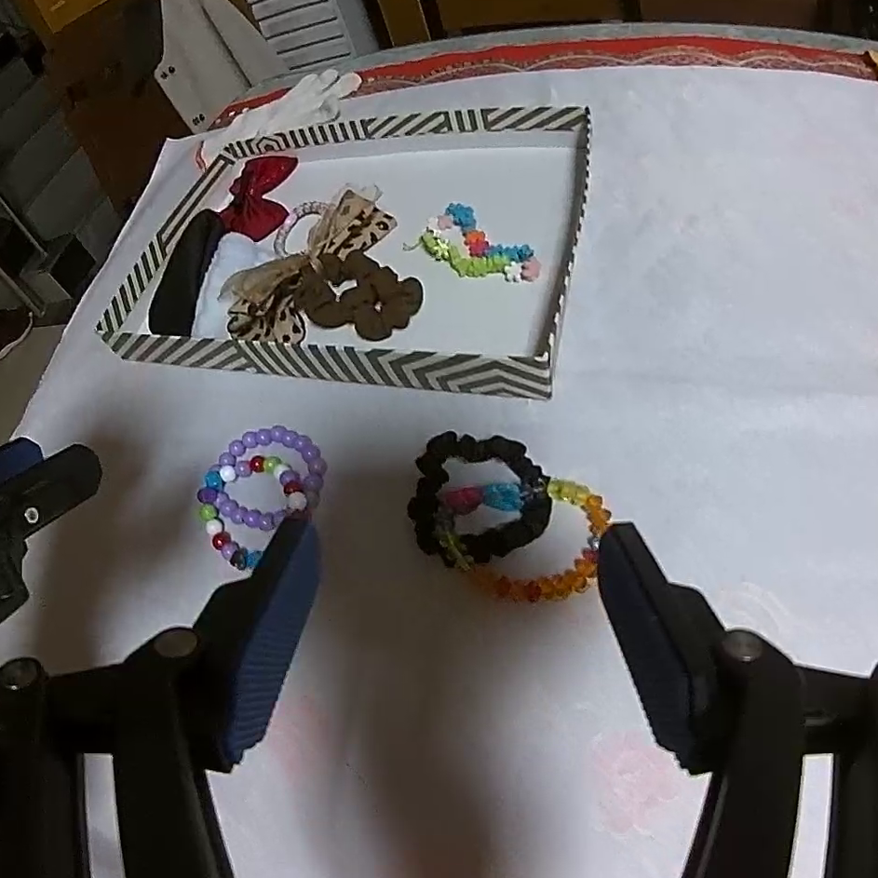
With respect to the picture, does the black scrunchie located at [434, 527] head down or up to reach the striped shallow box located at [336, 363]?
Up
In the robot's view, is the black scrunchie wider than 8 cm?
No
